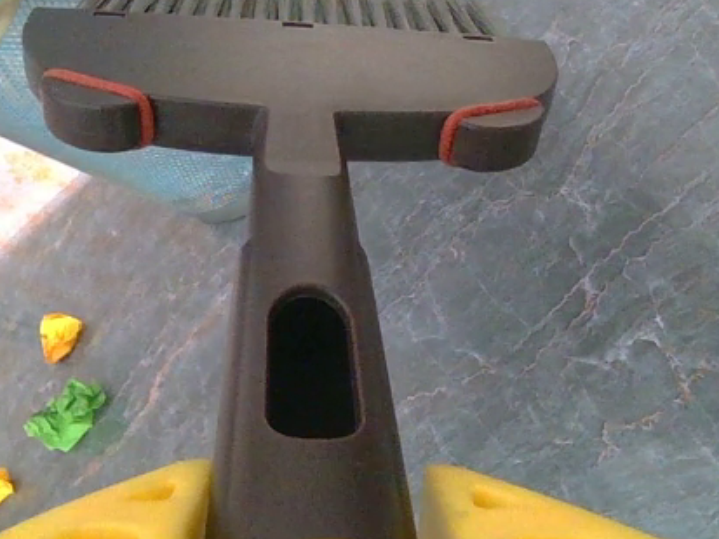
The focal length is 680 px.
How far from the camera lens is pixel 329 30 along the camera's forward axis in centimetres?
17.7

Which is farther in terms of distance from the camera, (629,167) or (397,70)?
(629,167)

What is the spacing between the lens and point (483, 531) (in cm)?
7.3

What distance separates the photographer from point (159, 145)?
6.40 inches

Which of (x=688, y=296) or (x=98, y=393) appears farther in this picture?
(x=98, y=393)

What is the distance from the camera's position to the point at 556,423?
25.7 cm

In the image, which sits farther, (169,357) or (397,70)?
(169,357)

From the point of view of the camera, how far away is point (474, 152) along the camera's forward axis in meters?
0.163

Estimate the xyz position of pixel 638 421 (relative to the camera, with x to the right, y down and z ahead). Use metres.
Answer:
(0.095, 0.052, 0.238)

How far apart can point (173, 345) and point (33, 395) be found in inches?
7.92

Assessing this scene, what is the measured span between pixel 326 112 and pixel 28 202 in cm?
69.0

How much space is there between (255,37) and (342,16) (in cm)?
3.0

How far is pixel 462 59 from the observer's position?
0.577 feet

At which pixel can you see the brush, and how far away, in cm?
(288, 93), 15.5 cm

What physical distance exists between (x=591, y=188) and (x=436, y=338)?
92 millimetres

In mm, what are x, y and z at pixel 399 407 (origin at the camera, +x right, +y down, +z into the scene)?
(18, 62, 308)

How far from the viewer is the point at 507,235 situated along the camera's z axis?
0.993 ft

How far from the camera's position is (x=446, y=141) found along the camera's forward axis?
0.161 metres
